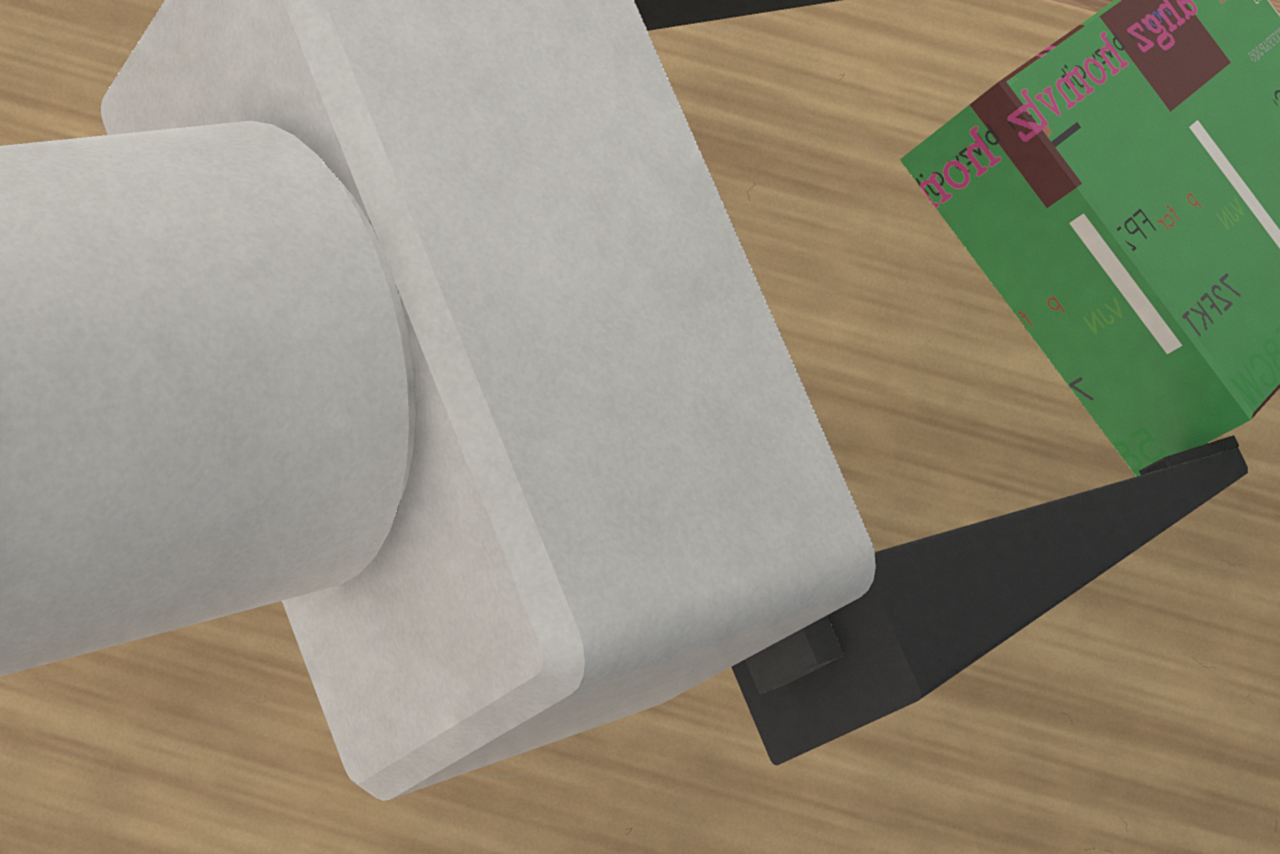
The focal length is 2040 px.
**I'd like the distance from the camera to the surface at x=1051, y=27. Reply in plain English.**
Roughly 0.512 m from the viewpoint.

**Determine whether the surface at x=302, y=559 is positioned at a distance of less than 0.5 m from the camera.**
Yes.

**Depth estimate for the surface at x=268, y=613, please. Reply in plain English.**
It's about 0.488 m away.

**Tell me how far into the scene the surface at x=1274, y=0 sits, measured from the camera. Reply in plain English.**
The depth is 1.424 m.

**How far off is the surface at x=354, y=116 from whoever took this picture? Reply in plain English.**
0.242 m from the camera.

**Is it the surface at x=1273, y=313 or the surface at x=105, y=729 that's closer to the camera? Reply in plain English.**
The surface at x=1273, y=313, it seems.

